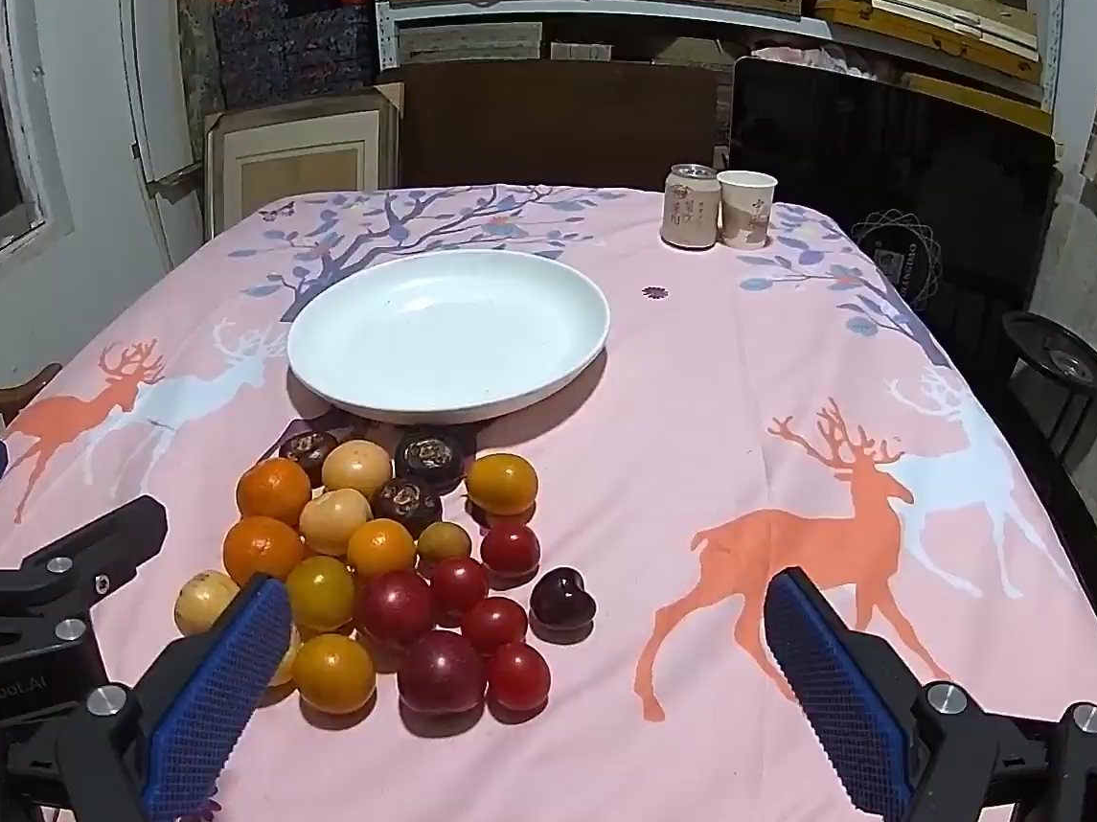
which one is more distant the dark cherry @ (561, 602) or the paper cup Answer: the paper cup
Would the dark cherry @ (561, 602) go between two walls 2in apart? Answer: yep
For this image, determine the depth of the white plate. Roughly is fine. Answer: 19in
